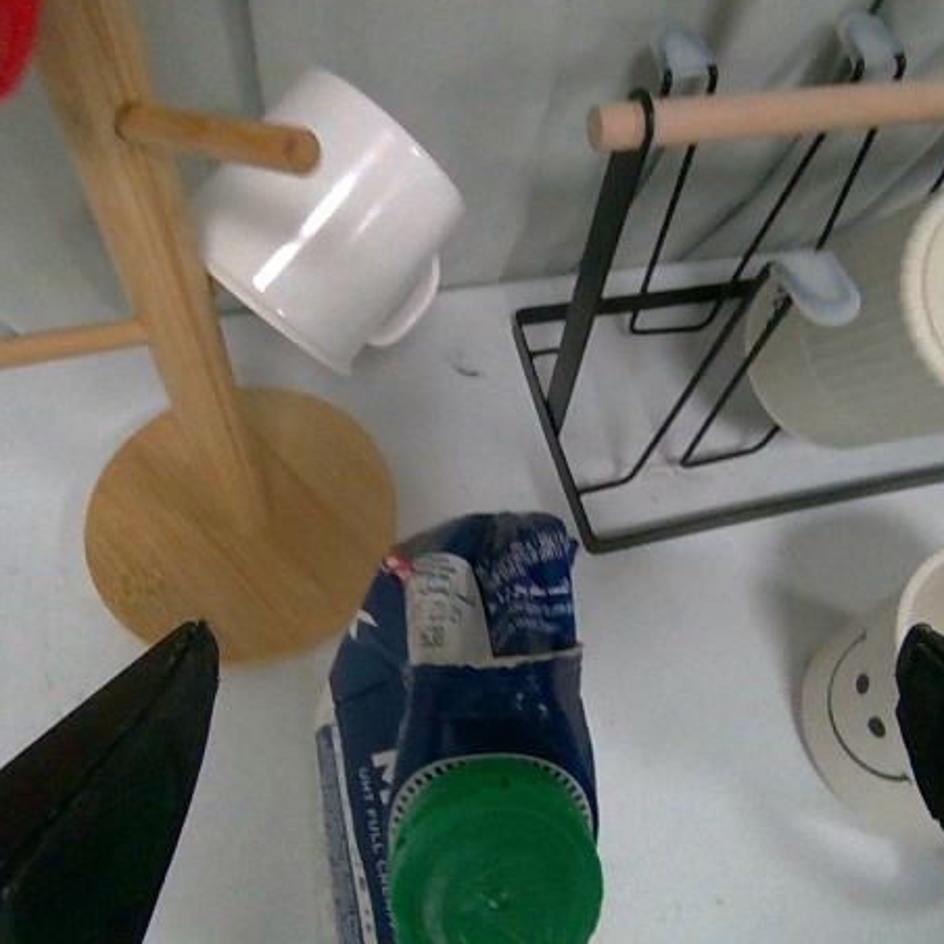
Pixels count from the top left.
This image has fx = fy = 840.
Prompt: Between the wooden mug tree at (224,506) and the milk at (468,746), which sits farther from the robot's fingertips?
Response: wooden mug tree

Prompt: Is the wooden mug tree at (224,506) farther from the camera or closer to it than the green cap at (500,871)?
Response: farther

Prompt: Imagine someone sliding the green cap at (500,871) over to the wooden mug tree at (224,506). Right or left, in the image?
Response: left

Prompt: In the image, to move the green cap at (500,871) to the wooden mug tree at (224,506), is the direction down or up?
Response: up

